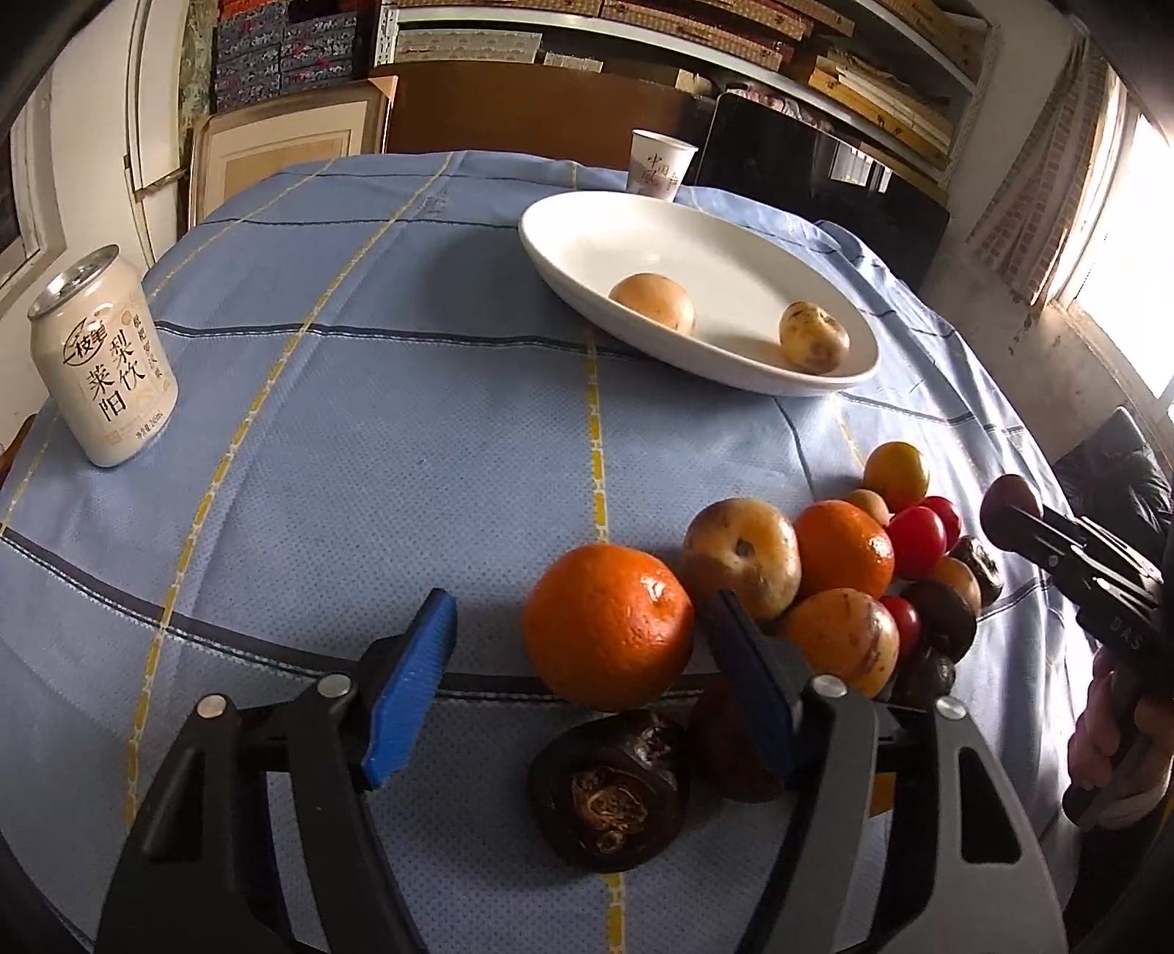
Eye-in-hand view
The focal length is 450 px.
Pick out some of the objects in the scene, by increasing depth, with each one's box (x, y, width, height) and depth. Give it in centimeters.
- dark brown mushroom: [528, 710, 161, 163], 9.1 cm
- dark brown mushroom: [687, 680, 97, 123], 9.7 cm
- dark brown mushroom: [889, 646, 67, 64], 11.1 cm
- dark brown mushroom: [901, 580, 76, 83], 12.5 cm
- red cherry tomato: [879, 595, 43, 64], 13.0 cm
- red cherry tomato: [887, 505, 60, 75], 14.8 cm
- brown potato: [844, 488, 48, 40], 17.0 cm
- red cherry tomato: [919, 496, 43, 57], 17.7 cm
- brown potato: [608, 273, 88, 62], 20.1 cm
- brown potato: [779, 302, 71, 73], 22.3 cm
- white oval plate: [519, 192, 360, 204], 32.0 cm
- white paper cup: [625, 130, 72, 71], 37.7 cm

